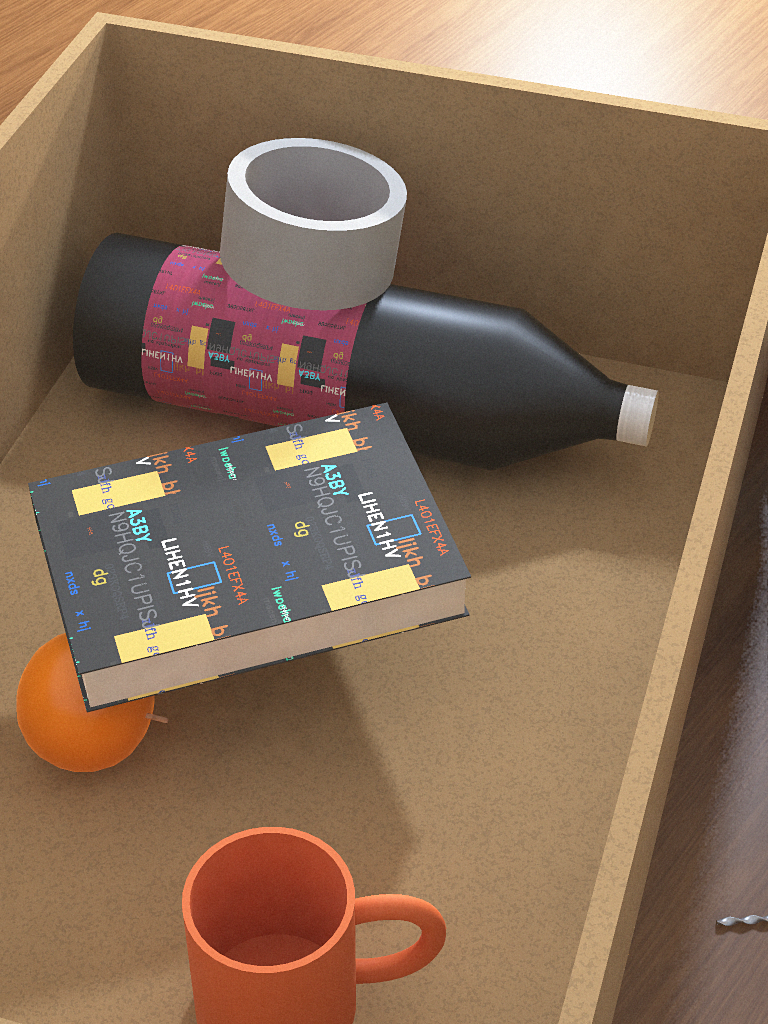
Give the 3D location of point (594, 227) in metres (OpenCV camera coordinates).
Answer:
(0.116, -0.157, 1.003)

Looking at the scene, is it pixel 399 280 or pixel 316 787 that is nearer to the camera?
pixel 316 787

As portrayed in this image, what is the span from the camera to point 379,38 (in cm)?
133.4

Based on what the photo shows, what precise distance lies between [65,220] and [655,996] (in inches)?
20.82

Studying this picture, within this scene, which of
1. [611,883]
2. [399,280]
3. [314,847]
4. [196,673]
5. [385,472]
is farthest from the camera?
[399,280]

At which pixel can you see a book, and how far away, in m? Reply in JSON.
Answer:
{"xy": [245, 554], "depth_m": 0.813}

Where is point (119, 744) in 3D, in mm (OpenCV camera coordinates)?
(-118, 104, 812)

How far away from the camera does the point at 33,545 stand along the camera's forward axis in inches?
37.35

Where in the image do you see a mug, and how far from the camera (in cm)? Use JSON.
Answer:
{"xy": [285, 921], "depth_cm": 76.8}

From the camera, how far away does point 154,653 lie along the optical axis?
2.538 ft

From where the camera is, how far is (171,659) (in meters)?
0.781

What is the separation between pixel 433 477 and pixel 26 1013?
14.60 inches

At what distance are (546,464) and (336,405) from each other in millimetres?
124

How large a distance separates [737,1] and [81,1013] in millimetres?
947

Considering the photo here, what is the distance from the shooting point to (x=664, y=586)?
92.9 cm

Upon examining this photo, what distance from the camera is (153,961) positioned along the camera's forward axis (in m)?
0.769

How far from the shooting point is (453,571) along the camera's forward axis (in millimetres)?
805

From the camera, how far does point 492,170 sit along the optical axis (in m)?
0.998

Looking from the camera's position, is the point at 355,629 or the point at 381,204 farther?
the point at 381,204
